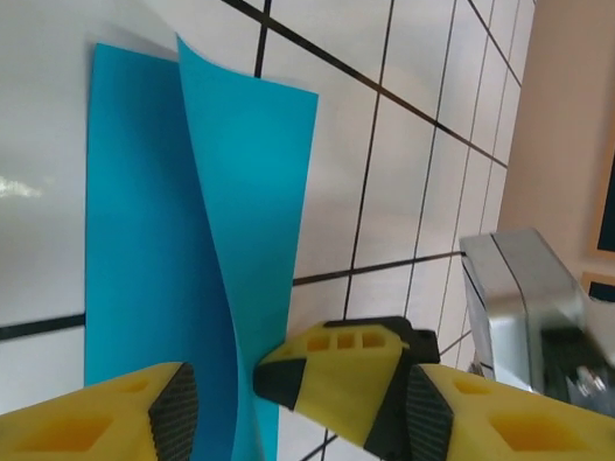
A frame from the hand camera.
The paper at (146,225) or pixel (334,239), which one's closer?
The paper at (146,225)

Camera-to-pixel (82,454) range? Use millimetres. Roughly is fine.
About 60 mm

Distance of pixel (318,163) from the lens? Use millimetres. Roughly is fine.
About 207 mm

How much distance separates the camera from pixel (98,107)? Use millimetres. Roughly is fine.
About 115 mm

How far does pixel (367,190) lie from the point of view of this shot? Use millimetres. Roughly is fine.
About 254 mm

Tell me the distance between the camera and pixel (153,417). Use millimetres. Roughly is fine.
About 71 mm

